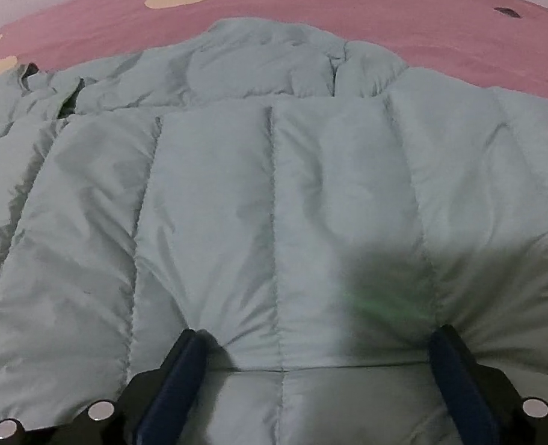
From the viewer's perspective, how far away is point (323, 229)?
11.7 centimetres

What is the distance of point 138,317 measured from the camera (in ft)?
0.346

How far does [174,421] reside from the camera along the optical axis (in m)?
0.073

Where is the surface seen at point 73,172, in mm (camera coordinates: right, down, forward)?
(-89, -23, 147)

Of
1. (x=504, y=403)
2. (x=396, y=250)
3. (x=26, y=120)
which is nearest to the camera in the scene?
(x=504, y=403)

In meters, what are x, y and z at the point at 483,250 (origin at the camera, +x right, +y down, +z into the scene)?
(0.065, 0.008, 0.102)

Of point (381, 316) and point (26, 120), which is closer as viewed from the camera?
point (381, 316)

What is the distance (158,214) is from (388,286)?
0.083 m

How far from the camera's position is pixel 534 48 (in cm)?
26.5

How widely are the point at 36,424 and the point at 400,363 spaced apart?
0.106m

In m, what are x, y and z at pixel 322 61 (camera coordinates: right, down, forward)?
(0.025, -0.089, 0.191)

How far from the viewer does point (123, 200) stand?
13.6cm

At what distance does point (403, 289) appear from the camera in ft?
0.334

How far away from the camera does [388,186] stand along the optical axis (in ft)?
0.409

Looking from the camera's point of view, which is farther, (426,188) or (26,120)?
(26,120)

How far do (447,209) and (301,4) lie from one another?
0.294 m

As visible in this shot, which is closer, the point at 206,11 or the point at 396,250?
the point at 396,250

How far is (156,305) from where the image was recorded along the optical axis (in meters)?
0.108

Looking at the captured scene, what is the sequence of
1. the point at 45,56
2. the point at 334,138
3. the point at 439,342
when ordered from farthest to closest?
the point at 45,56 > the point at 334,138 > the point at 439,342

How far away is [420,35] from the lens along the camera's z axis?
261 mm

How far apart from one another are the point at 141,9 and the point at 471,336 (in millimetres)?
451

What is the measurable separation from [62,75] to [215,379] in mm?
252
